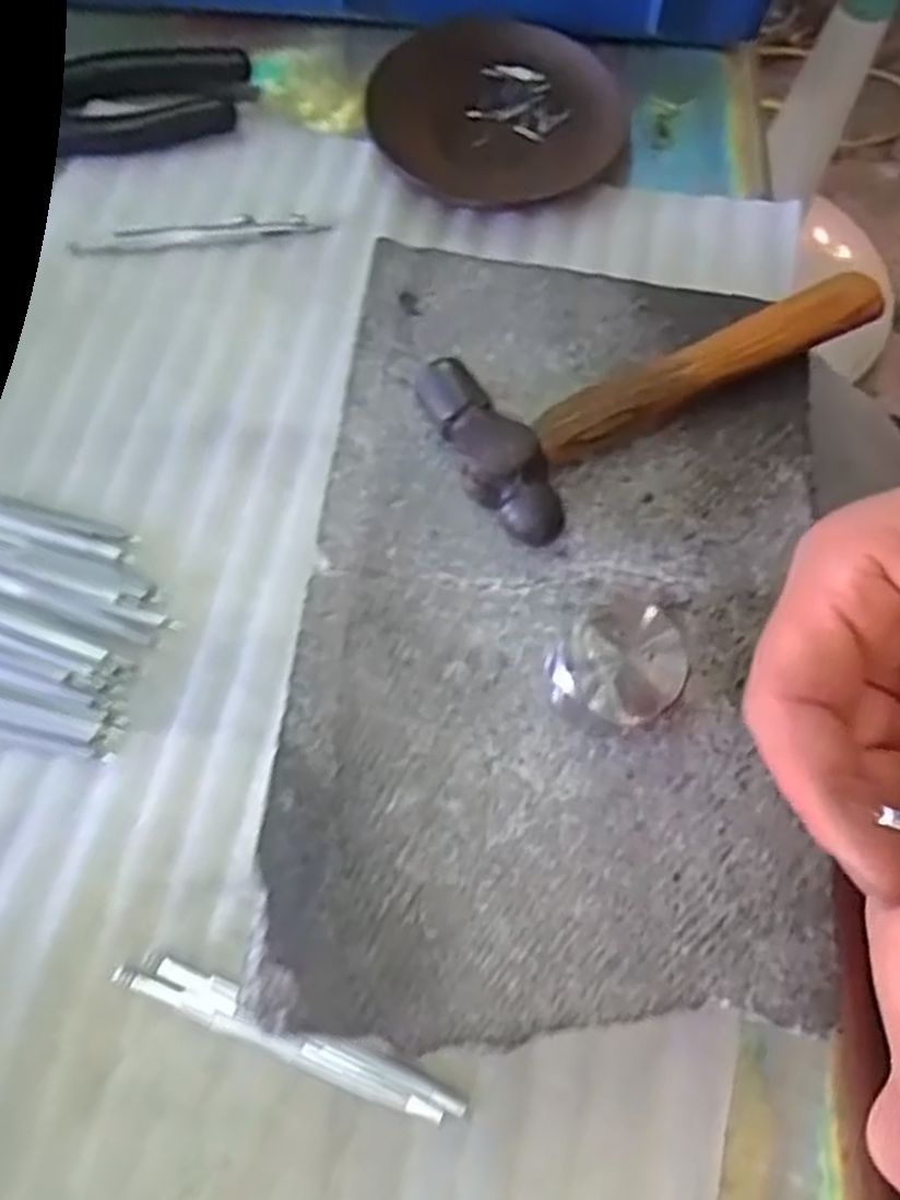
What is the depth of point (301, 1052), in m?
0.251
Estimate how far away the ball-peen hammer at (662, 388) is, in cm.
27.4
